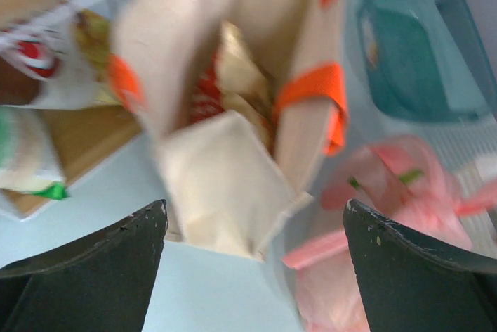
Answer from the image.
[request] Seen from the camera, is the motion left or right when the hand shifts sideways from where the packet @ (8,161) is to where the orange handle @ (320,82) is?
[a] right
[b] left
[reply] a
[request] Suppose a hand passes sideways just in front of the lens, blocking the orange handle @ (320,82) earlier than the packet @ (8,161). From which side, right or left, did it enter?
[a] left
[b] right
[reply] b
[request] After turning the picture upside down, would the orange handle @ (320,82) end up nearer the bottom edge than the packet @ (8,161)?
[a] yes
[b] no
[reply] a
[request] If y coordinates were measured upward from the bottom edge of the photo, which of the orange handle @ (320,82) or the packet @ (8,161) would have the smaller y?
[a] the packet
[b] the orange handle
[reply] a
